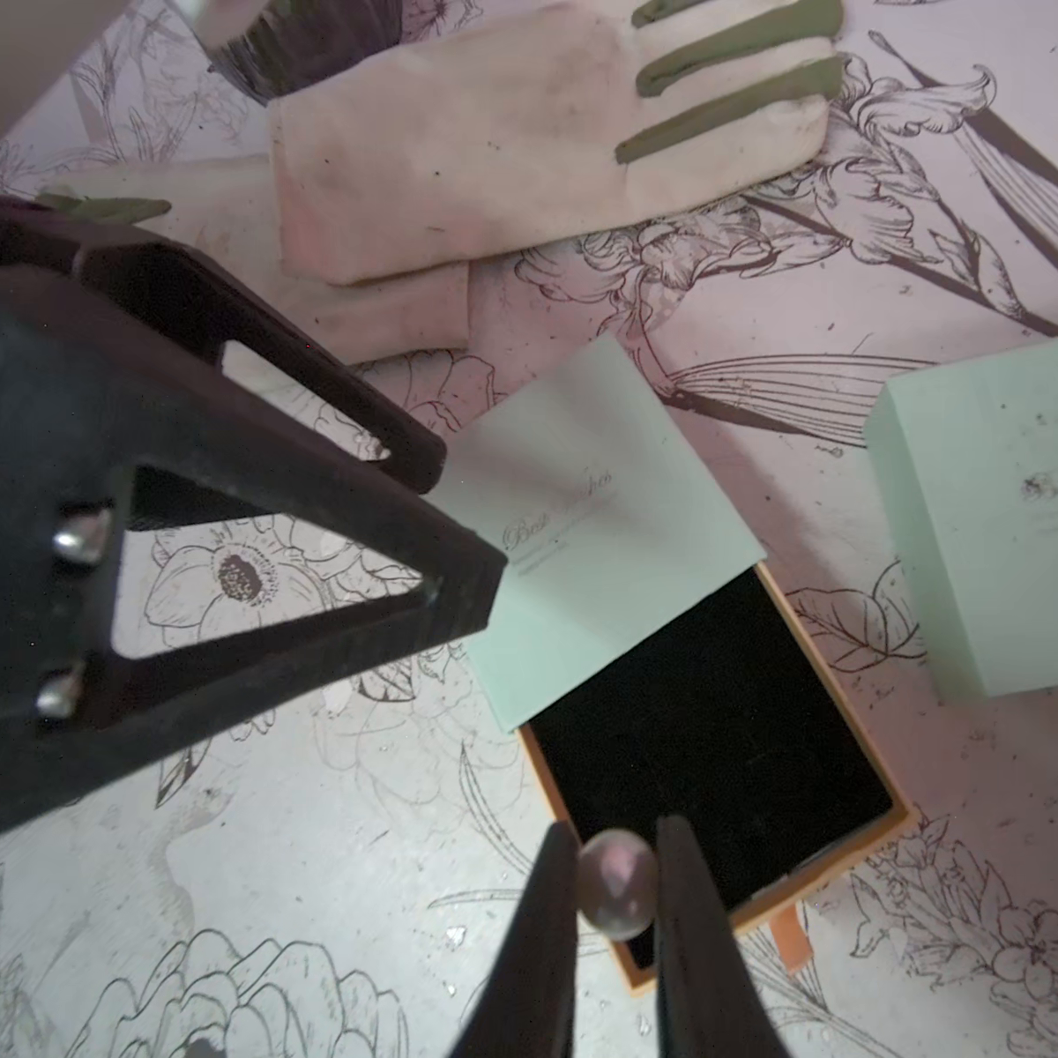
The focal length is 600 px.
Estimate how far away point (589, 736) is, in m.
0.18
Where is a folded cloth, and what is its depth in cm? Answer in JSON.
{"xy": [517, 156], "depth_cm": 26.6}
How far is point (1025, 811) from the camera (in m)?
0.18
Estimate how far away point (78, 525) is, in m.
0.07
